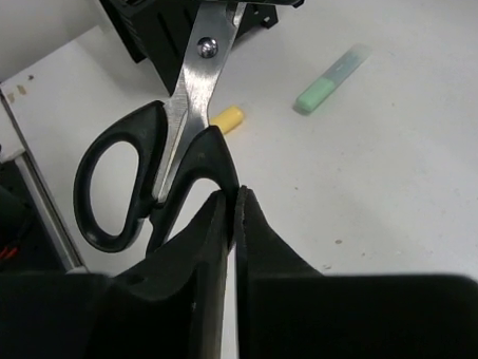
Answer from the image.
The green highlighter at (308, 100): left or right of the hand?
Right.
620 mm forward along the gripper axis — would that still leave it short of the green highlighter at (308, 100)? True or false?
False.
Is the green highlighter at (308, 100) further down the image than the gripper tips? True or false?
False.
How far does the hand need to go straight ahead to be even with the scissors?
13 mm.
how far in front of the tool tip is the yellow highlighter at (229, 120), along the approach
249 mm.
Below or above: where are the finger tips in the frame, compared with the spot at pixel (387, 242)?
Above.
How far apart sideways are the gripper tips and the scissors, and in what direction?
18 mm left.
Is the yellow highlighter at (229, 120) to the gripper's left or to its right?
Left.
